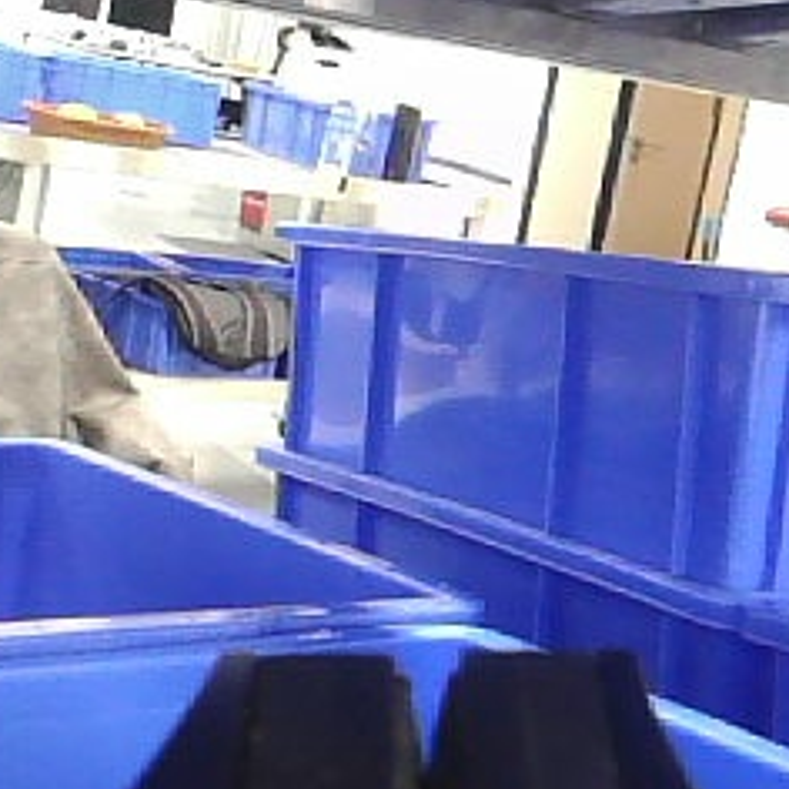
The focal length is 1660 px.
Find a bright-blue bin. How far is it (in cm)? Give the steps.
Position in the image: (717, 426)
Edges: (699, 581), (727, 268)
Size in pixels = √((727 - 699)² + (581 - 268)²) = 314 px
True size ≈ 15.1 cm
Depth = focal length · true size / size in pixels = 1660 · 15.1 / 314 = 79.8 cm
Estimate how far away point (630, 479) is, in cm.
83.4
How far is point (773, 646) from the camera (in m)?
0.741
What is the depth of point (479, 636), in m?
0.639
